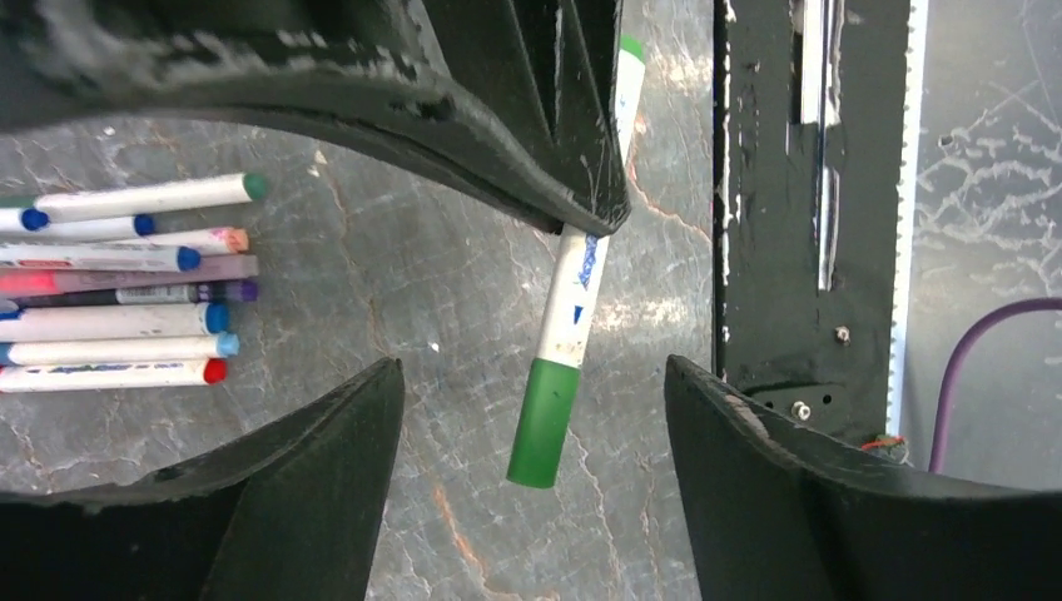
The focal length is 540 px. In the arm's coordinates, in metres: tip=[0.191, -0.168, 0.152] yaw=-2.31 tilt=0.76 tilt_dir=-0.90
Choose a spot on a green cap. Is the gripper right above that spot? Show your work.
Green cap: at (551, 391)
Spot straight below the gripper: (532, 369)
Error right in the picture ≈ 0.001 m
Error up in the picture ≈ 0.000 m
Picture right, in the arm's axes = (cos(yaw), sin(yaw)) = (cos(-2.31), sin(-2.31)) = (-0.674, -0.739)
Picture up, in the arm's axes = (-sin(yaw), cos(yaw)) = (0.739, -0.674)
Move = error right × picture right + error up × picture up = 0.001 × (-0.674, -0.739) + 0.000 × (0.739, -0.674) = (-0.001, -0.001) m
Goal = tip + move = (0.191, -0.168) + (-0.001, -0.001) = (0.190, -0.169) m
Length of the move = √((-0.001)² + (-0.001)²) = 0.001 m
Lined up (within 0.02 m)? 0.001 < 0.02, so yes
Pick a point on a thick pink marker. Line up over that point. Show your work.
Thick pink marker: at (24, 282)
Spot straight below the gripper: (532, 369)
Error right in the picture ≈ -0.206 m
Error up in the picture ≈ 0.018 m
Picture right, in the arm's axes = (cos(yaw), sin(yaw)) = (cos(-2.31), sin(-2.31)) = (-0.674, -0.739)
Picture up, in the arm's axes = (-sin(yaw), cos(yaw)) = (0.739, -0.674)
Move = error right × picture right + error up × picture up = -0.206 × (-0.674, -0.739) + 0.018 × (0.739, -0.674) = (0.152, 0.140) m
Goal = tip + move = (0.191, -0.168) + (0.152, 0.140) = (0.343, -0.028) m
Length of the move = √(0.152² + 0.140²) = 0.207 m
Already lined up (within 0.02 m)? 0.207 ≥ 0.02, so no
